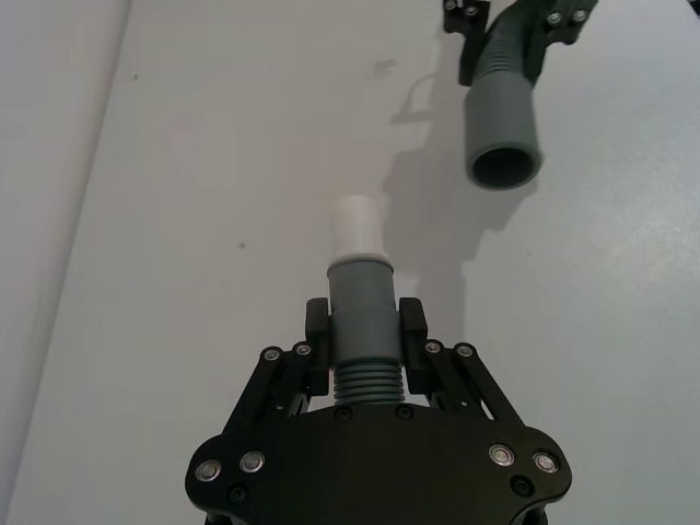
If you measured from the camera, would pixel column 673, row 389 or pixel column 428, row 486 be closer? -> Pixel column 428, row 486
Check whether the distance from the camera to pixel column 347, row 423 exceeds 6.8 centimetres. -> Yes
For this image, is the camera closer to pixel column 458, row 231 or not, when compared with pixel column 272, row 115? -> Yes
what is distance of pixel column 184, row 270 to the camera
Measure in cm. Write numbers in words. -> Twenty-nine centimetres
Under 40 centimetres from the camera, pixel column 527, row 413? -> Yes
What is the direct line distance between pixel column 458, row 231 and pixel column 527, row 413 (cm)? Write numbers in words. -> Eleven centimetres
